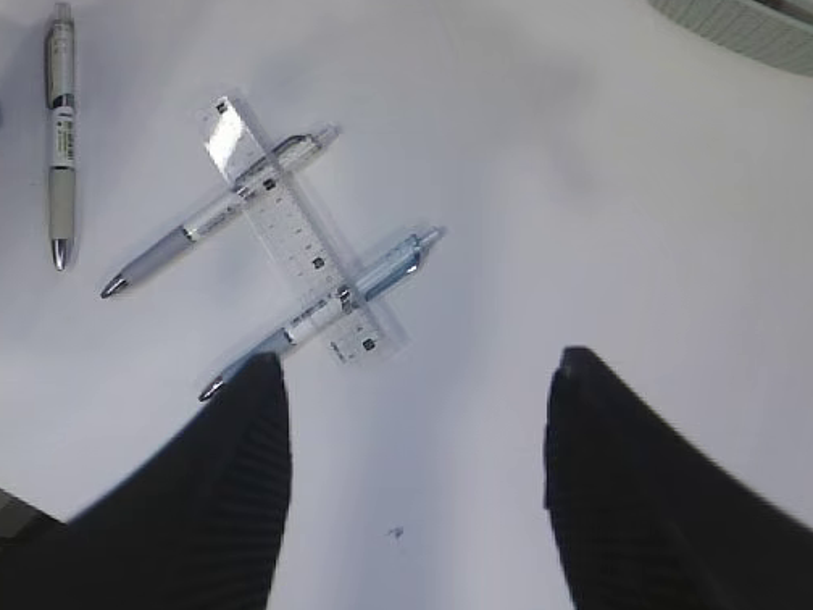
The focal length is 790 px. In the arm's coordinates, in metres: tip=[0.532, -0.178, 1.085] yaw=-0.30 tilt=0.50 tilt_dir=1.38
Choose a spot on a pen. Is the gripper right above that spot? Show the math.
Pen: pixel (404, 260)
Where the gripper would land: (436, 293)
Offset right in the picture ≈ -0.017 m
Offset up in the picture ≈ 0.018 m
Picture right, in the arm's axes = (cos(yaw), sin(yaw)) = (cos(-0.30), sin(-0.30)) = (0.955, -0.296)
Picture up, in the arm's axes = (-sin(yaw), cos(yaw)) = (0.296, 0.955)
Move = offset right × picture right + offset up × picture up = -0.017 × (0.955, -0.296) + 0.018 × (0.296, 0.955) = (-0.011, 0.022) m
New position = tip + move = (0.532, -0.178) + (-0.011, 0.022) = (0.521, -0.156) m
Length of the move = √((-0.011)² + 0.022²) = 0.025 m
Lined up (within 0.02 m)? 0.025 ≥ 0.02, so no
